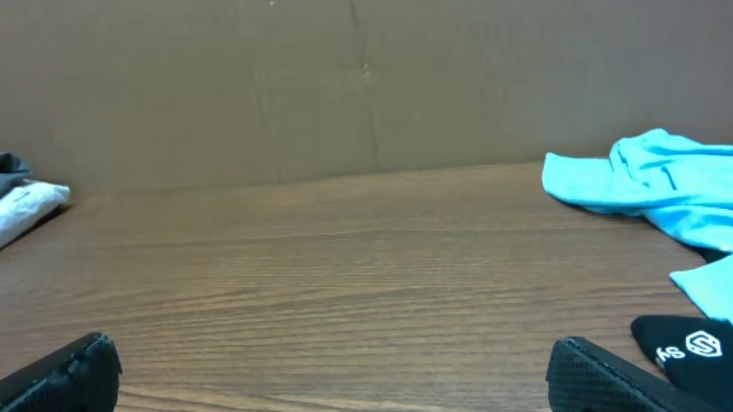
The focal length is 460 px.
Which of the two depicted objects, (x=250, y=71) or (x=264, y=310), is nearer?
(x=264, y=310)

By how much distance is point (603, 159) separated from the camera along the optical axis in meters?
0.563

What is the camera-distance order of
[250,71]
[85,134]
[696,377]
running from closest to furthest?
1. [696,377]
2. [250,71]
3. [85,134]

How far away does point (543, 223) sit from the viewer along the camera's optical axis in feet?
1.552

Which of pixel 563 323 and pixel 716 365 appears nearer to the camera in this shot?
pixel 716 365

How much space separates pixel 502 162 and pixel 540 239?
0.189 m

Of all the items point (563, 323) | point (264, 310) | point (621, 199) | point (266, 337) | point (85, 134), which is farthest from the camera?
point (85, 134)

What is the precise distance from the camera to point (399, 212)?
537 millimetres

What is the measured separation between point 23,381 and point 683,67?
65.8cm

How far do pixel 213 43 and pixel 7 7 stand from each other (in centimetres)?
30.3

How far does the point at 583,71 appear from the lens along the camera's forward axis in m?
0.558

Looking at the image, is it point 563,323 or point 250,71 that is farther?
point 250,71

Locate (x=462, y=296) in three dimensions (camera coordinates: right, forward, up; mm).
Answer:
(79, 393, -75)

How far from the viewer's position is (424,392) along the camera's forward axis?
1.025 feet

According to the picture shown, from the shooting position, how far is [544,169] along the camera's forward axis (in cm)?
56.5

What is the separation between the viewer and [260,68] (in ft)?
1.955

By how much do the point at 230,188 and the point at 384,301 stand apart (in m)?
0.366

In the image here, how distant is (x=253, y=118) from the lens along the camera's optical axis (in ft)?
2.071

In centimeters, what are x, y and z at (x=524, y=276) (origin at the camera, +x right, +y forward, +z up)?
(13.4, 40.5, -6.0)

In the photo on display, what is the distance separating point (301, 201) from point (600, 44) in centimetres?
40.1

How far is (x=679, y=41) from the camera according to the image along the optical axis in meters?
0.532

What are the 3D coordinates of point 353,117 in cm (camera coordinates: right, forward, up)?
(-1.9, 61.7, 12.0)

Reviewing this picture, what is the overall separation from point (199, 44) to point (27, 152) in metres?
0.376
